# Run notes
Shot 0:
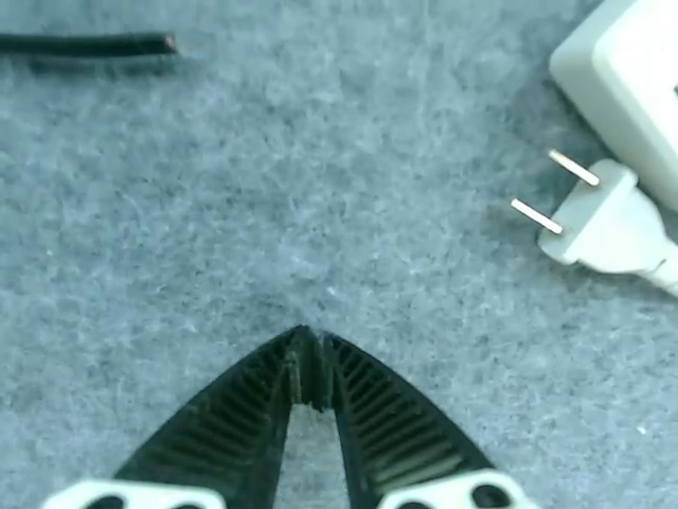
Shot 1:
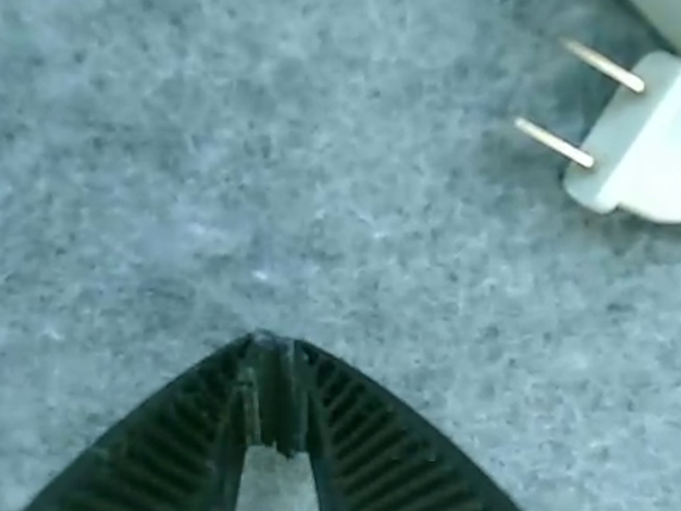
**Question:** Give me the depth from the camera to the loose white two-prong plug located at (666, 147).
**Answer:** Roughly 100 millimetres

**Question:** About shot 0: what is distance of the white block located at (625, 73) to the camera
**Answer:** Roughly 86 millimetres

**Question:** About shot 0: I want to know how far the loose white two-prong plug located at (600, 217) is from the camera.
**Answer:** Roughly 102 millimetres

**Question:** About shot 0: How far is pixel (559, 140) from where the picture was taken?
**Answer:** Roughly 110 millimetres

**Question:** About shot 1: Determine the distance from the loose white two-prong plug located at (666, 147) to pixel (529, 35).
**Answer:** Roughly 26 millimetres

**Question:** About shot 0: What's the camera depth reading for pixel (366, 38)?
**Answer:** Roughly 103 millimetres

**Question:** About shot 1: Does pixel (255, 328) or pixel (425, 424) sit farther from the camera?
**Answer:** Pixel (255, 328)

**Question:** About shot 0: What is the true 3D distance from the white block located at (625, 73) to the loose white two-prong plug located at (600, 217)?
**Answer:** Roughly 30 millimetres

